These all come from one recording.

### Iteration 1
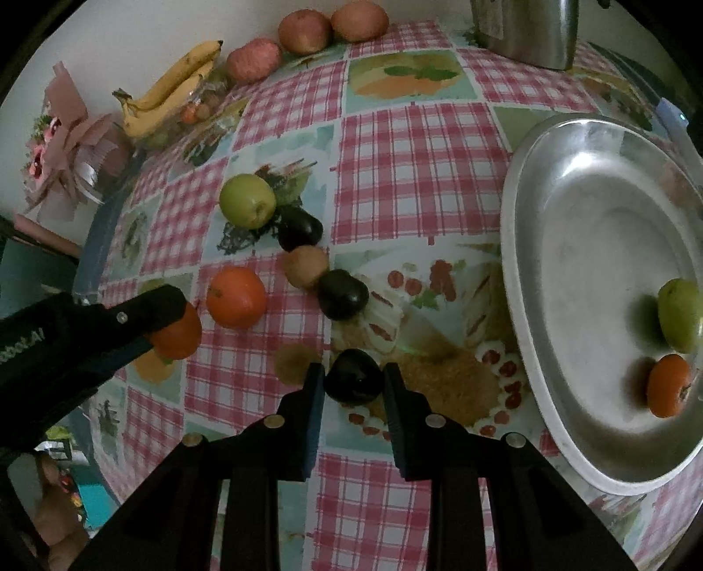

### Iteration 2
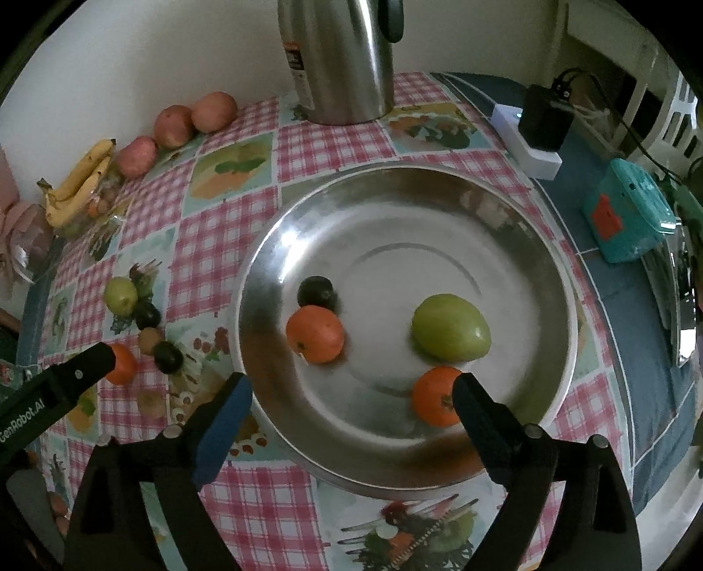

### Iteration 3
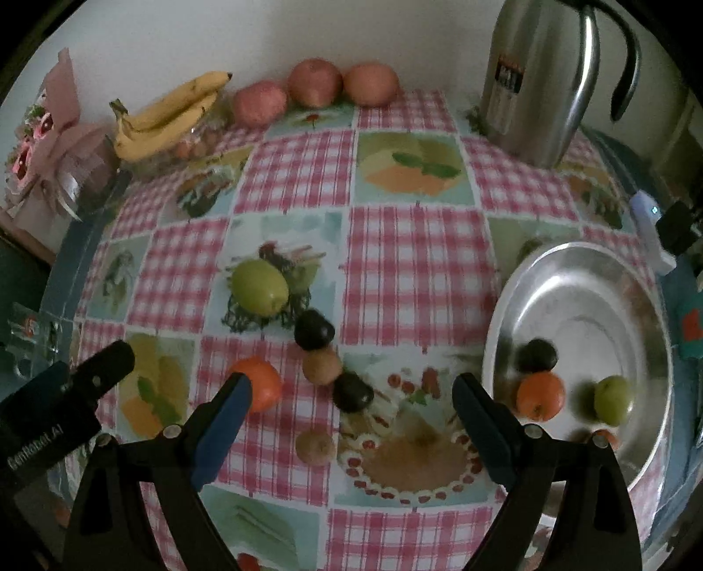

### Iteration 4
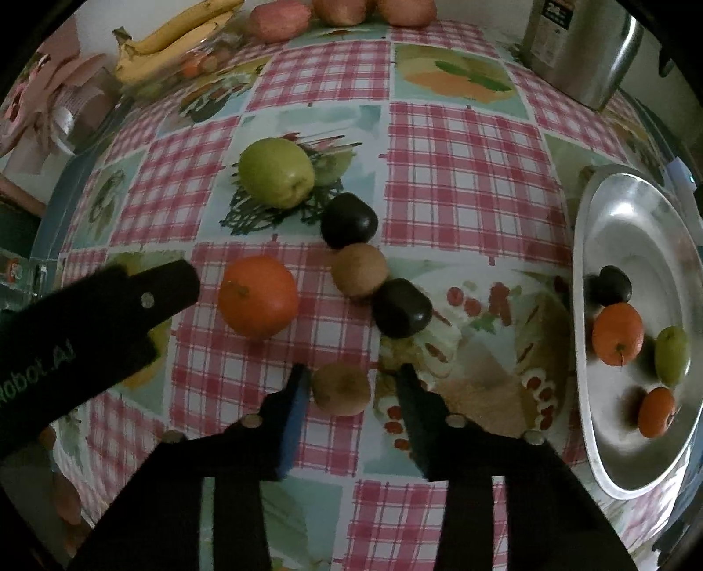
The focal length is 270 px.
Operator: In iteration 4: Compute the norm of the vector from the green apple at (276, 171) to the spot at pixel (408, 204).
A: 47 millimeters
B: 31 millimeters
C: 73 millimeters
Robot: C
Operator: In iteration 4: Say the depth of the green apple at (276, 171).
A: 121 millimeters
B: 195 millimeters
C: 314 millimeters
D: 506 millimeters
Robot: A
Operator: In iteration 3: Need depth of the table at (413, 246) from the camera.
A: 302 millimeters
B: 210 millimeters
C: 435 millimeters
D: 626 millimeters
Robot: B
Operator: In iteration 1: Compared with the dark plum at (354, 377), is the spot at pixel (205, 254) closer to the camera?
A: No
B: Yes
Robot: A
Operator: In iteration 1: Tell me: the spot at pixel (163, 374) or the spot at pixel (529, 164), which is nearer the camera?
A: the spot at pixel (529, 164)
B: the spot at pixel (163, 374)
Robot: A
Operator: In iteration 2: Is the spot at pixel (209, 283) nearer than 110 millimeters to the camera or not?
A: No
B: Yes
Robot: A
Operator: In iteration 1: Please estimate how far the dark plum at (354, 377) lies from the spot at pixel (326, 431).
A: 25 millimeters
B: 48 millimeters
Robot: B
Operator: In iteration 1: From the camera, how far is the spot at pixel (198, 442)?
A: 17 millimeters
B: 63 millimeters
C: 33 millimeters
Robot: B
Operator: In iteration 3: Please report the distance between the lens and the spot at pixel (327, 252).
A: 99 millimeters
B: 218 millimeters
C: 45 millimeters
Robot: B
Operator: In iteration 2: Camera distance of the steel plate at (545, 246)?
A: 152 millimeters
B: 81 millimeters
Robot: A
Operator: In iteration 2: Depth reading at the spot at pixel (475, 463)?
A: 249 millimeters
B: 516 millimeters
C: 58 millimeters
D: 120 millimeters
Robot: D
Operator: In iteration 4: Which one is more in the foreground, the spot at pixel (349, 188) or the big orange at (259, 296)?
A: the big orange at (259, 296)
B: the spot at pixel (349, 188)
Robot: A
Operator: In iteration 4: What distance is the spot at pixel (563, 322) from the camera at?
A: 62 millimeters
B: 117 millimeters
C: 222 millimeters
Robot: B
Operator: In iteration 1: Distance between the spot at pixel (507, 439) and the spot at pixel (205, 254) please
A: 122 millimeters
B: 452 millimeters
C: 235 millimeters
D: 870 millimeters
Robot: C
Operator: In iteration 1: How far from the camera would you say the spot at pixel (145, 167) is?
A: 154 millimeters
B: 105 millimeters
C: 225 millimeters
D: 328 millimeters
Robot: D
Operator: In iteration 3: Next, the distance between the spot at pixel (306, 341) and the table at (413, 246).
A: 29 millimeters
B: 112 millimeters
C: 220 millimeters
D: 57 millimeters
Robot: B
